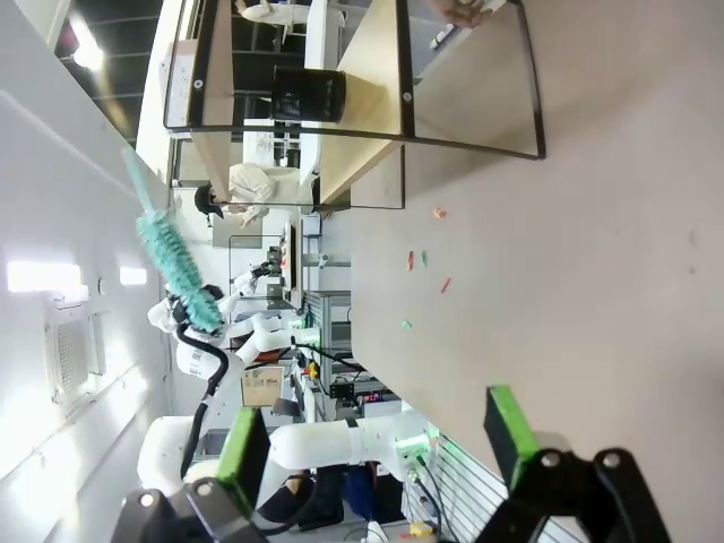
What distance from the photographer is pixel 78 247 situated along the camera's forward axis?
2.584m

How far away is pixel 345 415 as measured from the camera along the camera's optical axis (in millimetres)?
2576

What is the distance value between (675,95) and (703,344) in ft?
0.598

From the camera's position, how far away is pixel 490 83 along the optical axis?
0.460m

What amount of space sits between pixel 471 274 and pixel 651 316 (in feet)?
0.931

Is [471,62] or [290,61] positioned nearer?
[471,62]

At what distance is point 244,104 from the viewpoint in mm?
5078

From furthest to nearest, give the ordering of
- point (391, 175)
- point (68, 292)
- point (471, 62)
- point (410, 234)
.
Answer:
1. point (68, 292)
2. point (391, 175)
3. point (410, 234)
4. point (471, 62)

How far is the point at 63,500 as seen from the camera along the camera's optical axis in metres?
1.870

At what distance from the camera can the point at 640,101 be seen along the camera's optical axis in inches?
9.90

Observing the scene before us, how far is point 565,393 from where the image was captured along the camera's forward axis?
0.352 metres

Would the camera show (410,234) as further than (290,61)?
No

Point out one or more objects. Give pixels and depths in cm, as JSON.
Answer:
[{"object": "shelf", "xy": [375, 79], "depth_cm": 39.7}]

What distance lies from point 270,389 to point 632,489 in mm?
3480

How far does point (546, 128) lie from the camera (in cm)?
37.1

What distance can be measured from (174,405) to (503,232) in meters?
5.542

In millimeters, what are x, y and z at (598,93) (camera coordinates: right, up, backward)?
(211, 166, -295)

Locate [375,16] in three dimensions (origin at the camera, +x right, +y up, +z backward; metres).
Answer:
(0.013, 0.288, -0.384)
